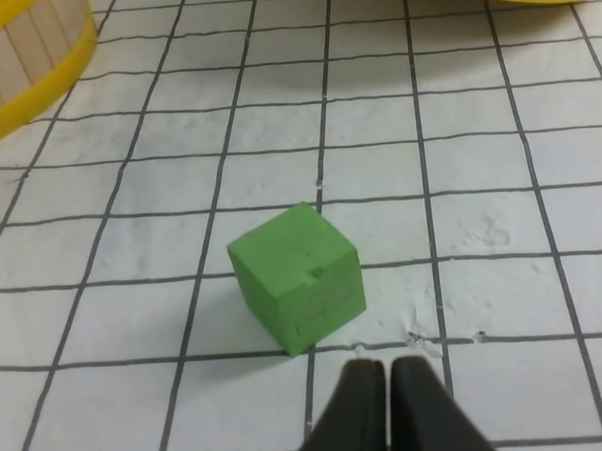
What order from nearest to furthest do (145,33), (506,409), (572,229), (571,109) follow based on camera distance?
1. (506,409)
2. (572,229)
3. (571,109)
4. (145,33)

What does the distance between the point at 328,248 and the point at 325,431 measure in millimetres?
165

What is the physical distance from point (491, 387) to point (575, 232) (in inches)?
3.35

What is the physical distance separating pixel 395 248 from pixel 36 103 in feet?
0.750

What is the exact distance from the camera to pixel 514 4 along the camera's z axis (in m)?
0.435

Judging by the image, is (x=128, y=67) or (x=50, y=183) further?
(x=128, y=67)

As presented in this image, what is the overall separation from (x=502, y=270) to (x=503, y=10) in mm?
214

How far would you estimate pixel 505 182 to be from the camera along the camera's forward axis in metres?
0.320

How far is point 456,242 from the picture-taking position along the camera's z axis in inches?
11.70

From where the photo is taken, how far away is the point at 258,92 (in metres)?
0.402

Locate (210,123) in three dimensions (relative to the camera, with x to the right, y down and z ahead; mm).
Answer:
(-48, -54, 387)

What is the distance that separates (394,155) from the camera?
0.346 meters

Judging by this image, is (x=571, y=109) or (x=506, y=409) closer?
(x=506, y=409)

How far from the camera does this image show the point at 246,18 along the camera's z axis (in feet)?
1.530

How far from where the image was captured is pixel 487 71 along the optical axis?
15.25 inches

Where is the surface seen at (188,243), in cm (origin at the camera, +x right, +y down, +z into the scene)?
(-4.9, 0.8, 32.1)

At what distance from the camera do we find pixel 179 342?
28.1 centimetres

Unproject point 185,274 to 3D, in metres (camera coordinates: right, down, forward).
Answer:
(-0.048, 0.021, 0.307)

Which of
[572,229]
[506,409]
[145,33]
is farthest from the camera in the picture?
[145,33]

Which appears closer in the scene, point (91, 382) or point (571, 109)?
point (91, 382)

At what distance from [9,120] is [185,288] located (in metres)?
0.169

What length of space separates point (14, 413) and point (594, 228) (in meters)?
0.235

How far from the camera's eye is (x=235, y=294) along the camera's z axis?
11.60 inches
